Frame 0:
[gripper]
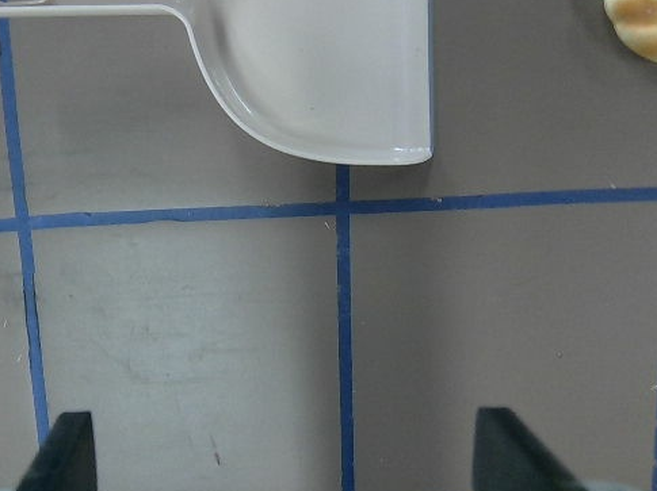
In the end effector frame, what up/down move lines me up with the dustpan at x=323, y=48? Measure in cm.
up: 12.5 cm
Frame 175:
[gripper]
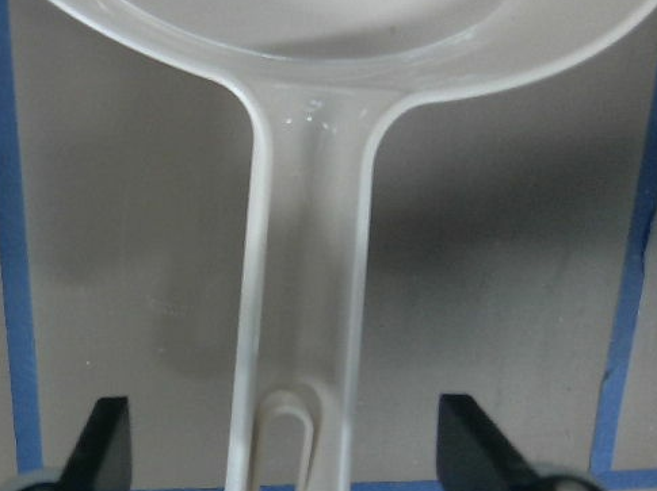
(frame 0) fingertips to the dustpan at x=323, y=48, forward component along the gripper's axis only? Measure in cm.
about 31.3 cm
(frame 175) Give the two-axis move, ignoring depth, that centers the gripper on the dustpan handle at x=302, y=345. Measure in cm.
right: 0.8 cm, then up: 0.2 cm
